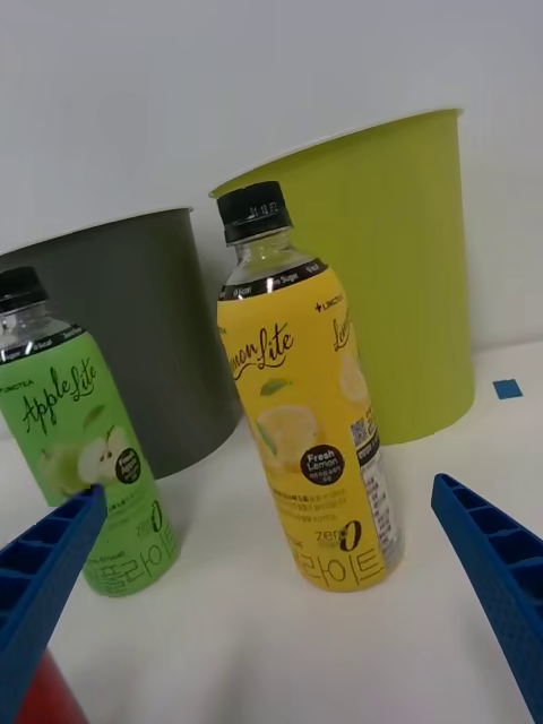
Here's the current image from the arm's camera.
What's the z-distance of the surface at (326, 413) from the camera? The surface at (326, 413) sits about 20.1 centimetres away.
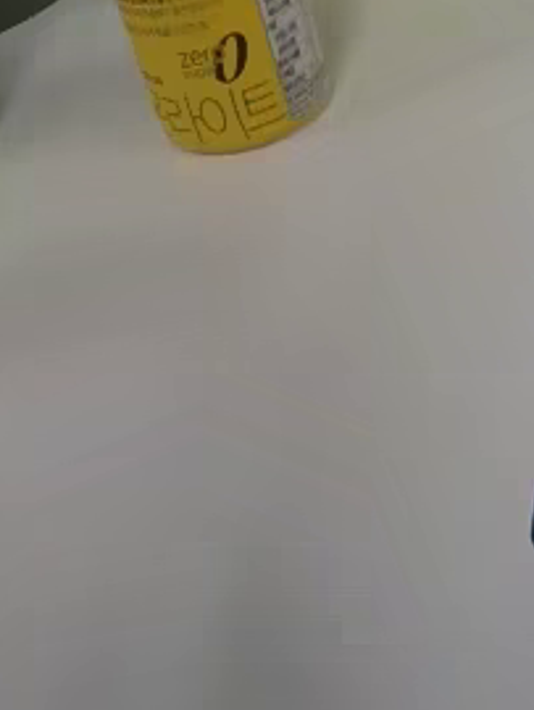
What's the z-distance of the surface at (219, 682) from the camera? The surface at (219, 682) sits about 21.0 centimetres away.
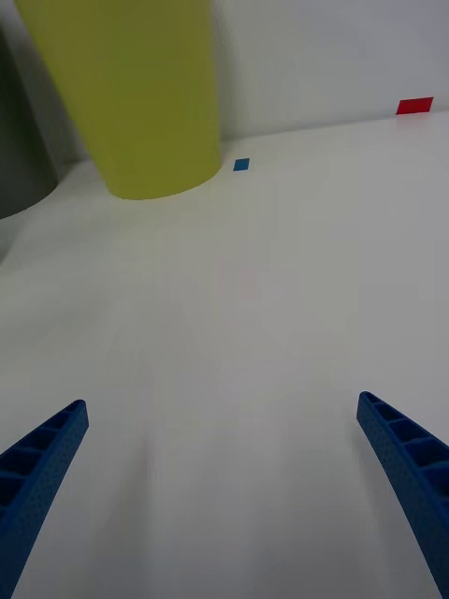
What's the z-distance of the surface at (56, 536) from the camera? The surface at (56, 536) sits about 17.3 centimetres away.
